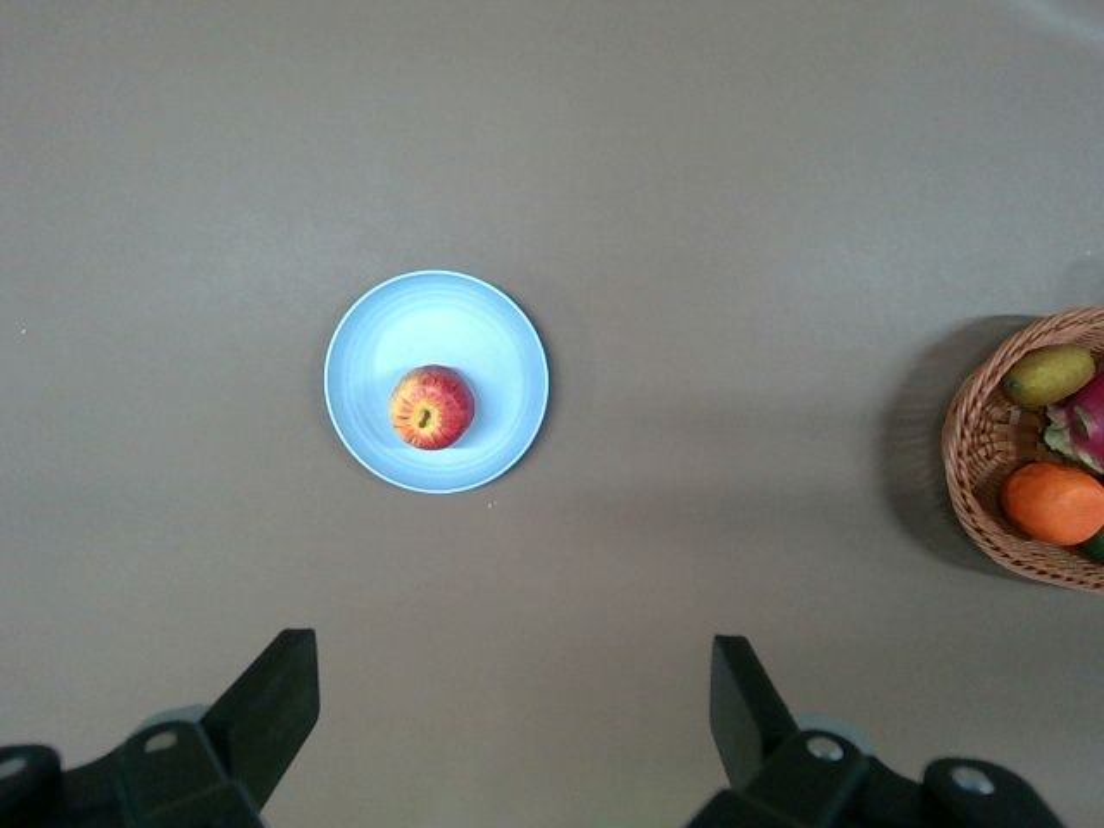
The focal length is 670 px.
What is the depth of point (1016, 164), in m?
0.603
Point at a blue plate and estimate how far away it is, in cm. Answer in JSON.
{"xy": [426, 318], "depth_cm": 60.5}
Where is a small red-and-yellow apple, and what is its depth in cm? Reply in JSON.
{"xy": [432, 406], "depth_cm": 56.1}
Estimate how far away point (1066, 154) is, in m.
0.602
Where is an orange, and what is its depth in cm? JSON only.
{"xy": [1056, 501], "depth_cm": 56.5}
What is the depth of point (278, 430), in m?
0.625
